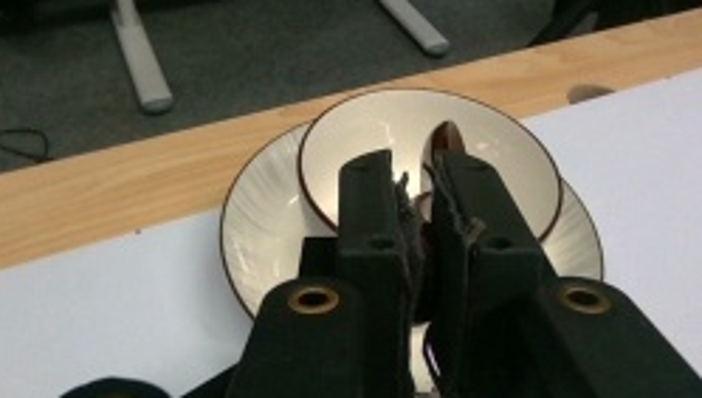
How far is the point at (145, 201) from me, looking through this camera?
Approx. 35.9 centimetres.

Taking depth into account, what's the distance between the point at (618, 69) and the point at (627, 221)?
Approx. 20.4 centimetres.

Distance, the point at (224, 83) to the point at (145, 201)?
Approx. 114.5 centimetres.

Looking at this photo, what's the depth of the point at (618, 69)?
Approx. 49.8 centimetres.

Compute the depth of the point at (212, 357) in camera coordinates.
Approx. 26.9 centimetres.

The point at (627, 221): how much farther than the point at (514, 255)?
Approx. 26.8 centimetres.

What's the distance to the point at (148, 255) from the camera position?
Approx. 30.8 centimetres.

I'm checking: the point at (224, 83) further than 200 centimetres from the camera?
No.

